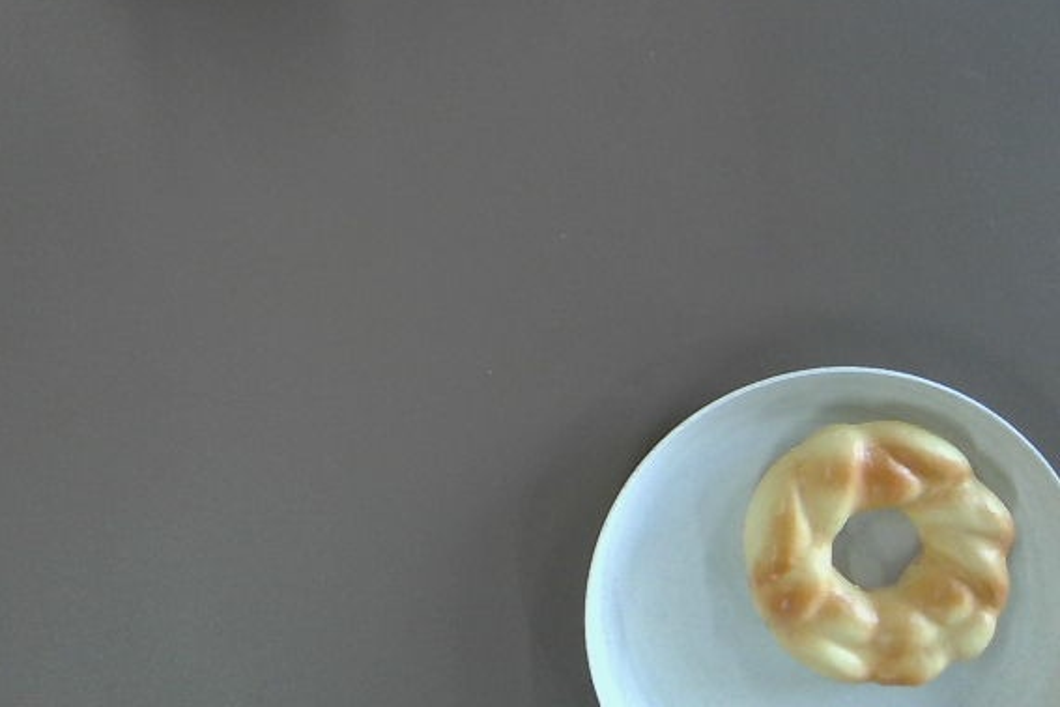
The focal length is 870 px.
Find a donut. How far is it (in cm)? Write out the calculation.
Position in the image: (900, 633)
Opposite edges: (745, 542), (1006, 561)
Size in the image = sqrt((1006 - 745)^2 + (561 - 542)^2) = 262 px
Real size ≈ 10.1 cm
Distance = focal length * real size / size in the image = 870 * 10.1 / 262 = 33.5 cm
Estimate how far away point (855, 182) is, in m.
0.357
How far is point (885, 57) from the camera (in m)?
0.354
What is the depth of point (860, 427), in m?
0.344
